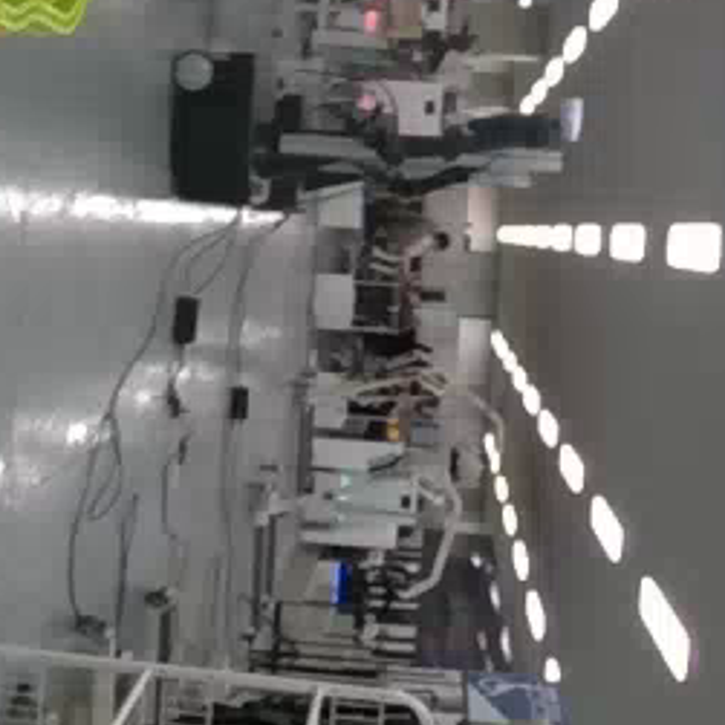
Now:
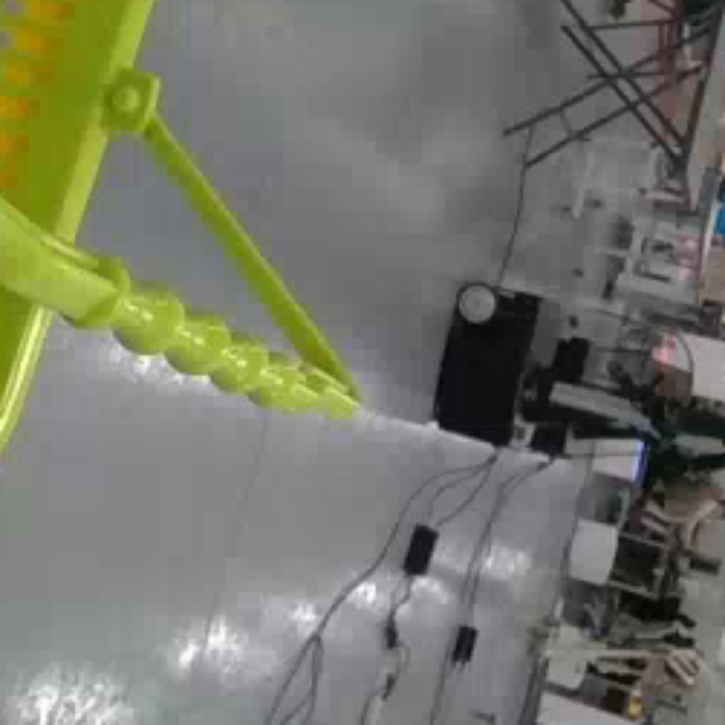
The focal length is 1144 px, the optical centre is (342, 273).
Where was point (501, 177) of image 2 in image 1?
out of view
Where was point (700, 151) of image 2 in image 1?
out of view
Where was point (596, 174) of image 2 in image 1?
out of view
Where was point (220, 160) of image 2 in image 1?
out of view
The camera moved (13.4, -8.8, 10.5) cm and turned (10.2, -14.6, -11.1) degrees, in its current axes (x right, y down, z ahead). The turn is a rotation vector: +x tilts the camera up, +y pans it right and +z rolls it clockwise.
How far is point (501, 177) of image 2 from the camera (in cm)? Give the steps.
In image 1: out of view, so can't triangulate
Estimated depth ≈ 466.2 cm
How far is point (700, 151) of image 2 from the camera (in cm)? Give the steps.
In image 1: out of view, so can't triangulate
Estimated depth ≈ 445.0 cm
